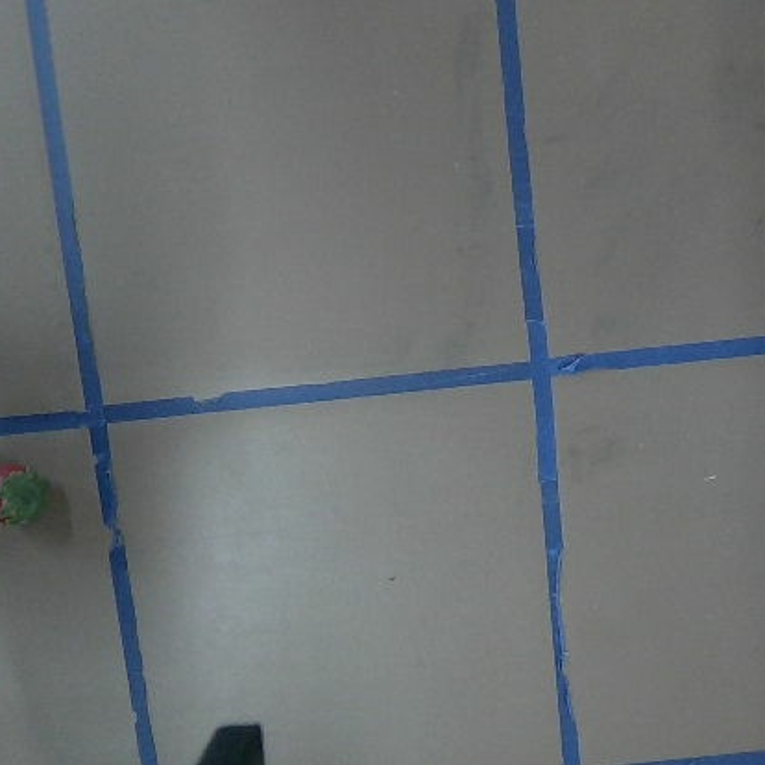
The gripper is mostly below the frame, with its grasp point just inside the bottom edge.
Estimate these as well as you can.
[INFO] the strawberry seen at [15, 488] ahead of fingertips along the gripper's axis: 0.288 meters
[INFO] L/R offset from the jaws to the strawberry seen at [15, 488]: Left 0.246 meters
